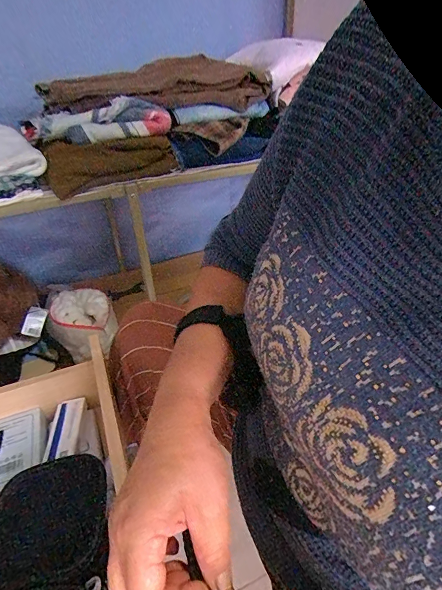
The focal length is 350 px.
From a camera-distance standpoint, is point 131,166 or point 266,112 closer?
point 131,166

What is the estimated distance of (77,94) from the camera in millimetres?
716

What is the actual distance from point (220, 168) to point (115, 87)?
14.33 inches

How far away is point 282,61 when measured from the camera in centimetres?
79.9

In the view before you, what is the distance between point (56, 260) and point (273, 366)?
0.97 metres

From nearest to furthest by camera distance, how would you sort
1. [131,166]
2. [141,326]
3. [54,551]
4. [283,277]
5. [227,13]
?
[283,277] < [54,551] < [141,326] < [131,166] < [227,13]

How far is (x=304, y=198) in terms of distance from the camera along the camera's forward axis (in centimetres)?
23.4

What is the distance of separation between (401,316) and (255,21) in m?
1.20

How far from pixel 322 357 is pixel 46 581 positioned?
41.7 centimetres

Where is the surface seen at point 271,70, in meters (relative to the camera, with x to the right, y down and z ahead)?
(0.113, -0.500, 0.790)

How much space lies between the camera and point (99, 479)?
1.413ft

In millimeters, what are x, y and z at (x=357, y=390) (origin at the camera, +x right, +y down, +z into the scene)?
(73, 51, 190)

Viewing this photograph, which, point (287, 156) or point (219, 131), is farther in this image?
point (219, 131)

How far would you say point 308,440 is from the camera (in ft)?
0.69

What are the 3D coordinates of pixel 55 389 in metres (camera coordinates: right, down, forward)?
(-0.263, 0.149, 0.562)

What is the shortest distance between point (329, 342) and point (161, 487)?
0.14 meters

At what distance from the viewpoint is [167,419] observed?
242 millimetres

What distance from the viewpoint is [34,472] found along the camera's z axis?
1.457ft

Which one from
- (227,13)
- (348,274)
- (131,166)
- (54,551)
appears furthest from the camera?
(227,13)

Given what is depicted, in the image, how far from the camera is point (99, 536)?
0.40 metres

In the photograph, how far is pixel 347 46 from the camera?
22.4cm

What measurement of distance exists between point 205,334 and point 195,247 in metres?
1.04

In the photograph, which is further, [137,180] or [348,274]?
[137,180]
